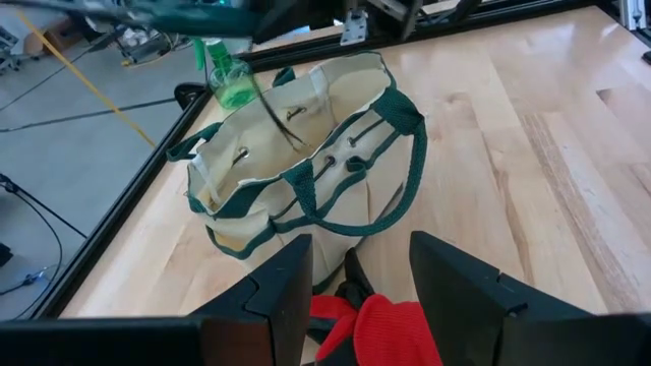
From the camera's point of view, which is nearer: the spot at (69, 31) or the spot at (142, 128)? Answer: The spot at (142, 128).
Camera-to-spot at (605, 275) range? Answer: About 25.5 centimeters.
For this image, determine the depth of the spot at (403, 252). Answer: About 31.6 centimeters.
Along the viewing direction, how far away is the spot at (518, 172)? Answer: About 34.7 centimeters.
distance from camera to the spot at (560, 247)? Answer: About 27.9 centimeters.
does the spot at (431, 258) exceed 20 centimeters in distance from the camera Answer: No.
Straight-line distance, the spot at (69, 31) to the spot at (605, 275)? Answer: About 679.4 centimeters.
